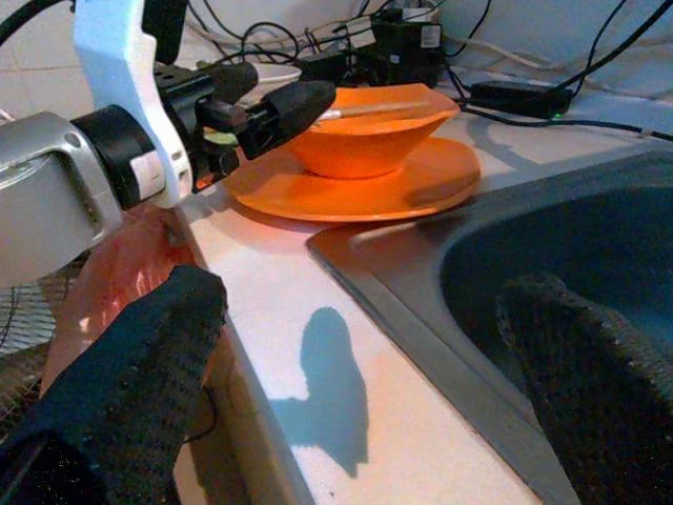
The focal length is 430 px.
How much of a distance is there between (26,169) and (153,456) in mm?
141

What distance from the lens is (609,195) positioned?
36.7 cm

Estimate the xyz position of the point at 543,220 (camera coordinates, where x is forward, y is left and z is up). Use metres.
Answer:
(0.345, -0.168, 0.022)

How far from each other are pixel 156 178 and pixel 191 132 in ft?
0.10

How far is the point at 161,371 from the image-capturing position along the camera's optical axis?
6.9 cm

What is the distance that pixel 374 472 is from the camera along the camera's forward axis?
146mm

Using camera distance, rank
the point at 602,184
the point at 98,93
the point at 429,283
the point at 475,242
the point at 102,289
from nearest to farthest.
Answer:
the point at 98,93
the point at 429,283
the point at 475,242
the point at 602,184
the point at 102,289

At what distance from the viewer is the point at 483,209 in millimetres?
328

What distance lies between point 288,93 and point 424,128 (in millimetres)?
117

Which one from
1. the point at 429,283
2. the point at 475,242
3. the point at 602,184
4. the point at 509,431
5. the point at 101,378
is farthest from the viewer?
the point at 602,184

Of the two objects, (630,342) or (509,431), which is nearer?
(630,342)

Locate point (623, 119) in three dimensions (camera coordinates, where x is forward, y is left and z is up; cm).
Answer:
(50.3, -34.1, 15.3)

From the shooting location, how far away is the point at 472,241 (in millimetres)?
305

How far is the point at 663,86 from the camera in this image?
0.47 meters

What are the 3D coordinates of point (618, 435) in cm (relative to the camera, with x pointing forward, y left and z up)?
(6.5, -4.3, -2.9)

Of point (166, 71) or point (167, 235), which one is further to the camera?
point (167, 235)

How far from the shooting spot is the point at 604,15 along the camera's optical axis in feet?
1.63

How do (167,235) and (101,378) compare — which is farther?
(167,235)

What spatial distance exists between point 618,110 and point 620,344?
0.56 metres

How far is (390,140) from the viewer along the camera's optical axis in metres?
0.31

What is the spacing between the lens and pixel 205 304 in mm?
88

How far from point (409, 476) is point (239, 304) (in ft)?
0.41

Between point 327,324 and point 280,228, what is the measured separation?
10.7 cm
